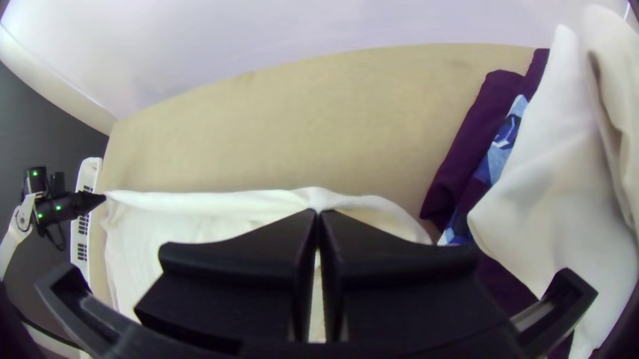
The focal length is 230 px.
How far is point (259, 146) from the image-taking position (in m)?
0.275

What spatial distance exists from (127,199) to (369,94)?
0.474 m

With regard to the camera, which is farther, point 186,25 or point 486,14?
point 186,25

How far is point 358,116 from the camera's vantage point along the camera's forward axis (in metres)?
0.247

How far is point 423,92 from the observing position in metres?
0.232

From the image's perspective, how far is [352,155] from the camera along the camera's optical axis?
23.3 centimetres

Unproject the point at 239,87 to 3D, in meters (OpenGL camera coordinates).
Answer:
(-0.125, 0.101, -0.330)

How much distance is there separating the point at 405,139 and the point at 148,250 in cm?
41.5

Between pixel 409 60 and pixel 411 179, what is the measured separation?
0.150 meters

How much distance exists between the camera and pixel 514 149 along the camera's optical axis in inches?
3.44

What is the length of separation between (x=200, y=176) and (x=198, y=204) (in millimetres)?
53

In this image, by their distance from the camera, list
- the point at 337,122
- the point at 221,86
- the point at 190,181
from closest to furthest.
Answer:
1. the point at 337,122
2. the point at 190,181
3. the point at 221,86

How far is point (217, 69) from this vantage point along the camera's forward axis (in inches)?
19.16

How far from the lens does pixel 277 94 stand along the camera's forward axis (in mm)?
297

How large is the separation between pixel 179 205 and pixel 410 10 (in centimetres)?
47.5

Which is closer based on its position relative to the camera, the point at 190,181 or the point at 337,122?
the point at 337,122

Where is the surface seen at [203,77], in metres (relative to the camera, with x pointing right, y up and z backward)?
(-0.301, 0.193, -0.513)

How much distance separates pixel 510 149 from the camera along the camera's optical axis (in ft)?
0.375

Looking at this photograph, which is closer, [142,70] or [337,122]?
[337,122]

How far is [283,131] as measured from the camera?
0.272 meters

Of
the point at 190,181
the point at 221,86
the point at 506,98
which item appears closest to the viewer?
the point at 506,98

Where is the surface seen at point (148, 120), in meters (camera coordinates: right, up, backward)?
(-0.390, 0.072, -0.410)

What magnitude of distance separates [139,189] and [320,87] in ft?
1.282
